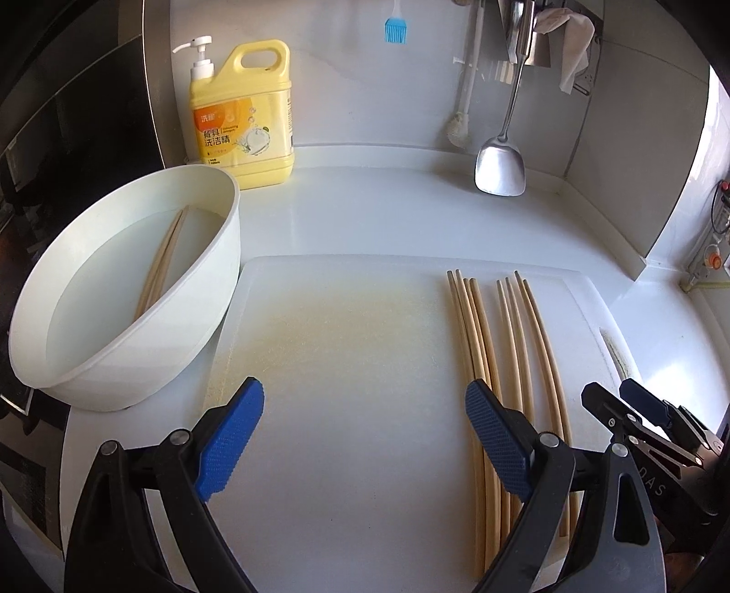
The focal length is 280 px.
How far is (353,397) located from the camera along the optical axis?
0.17 m

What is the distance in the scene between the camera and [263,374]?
0.569 ft

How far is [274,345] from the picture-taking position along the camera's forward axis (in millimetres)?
189

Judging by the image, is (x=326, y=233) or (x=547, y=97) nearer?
(x=326, y=233)

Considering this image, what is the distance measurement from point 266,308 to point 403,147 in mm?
356

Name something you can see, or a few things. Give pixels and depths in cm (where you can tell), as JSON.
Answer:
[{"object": "blue silicone brush", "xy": [394, 30]}, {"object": "white cutting board", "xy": [347, 356], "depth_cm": 18.7}, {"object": "steel spatula", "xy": [498, 169], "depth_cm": 36.0}, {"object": "white bowl", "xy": [192, 329], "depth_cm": 15.9}, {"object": "yellow dish soap bottle", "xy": [242, 119], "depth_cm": 27.5}]

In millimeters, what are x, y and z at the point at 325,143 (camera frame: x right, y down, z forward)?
(-64, -261, 396)

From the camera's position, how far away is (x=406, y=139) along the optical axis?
403 millimetres

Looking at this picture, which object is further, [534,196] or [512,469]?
[534,196]

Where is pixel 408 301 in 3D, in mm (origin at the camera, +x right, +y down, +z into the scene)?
(34, -3, 222)

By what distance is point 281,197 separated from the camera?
1.126 feet

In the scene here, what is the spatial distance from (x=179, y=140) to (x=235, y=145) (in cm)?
15.3

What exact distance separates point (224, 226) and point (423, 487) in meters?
0.21

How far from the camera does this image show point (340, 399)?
16.6cm

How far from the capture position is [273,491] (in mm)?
126

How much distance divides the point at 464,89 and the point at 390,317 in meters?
0.40

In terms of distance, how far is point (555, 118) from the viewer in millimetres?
351

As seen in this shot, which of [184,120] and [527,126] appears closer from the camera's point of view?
[184,120]
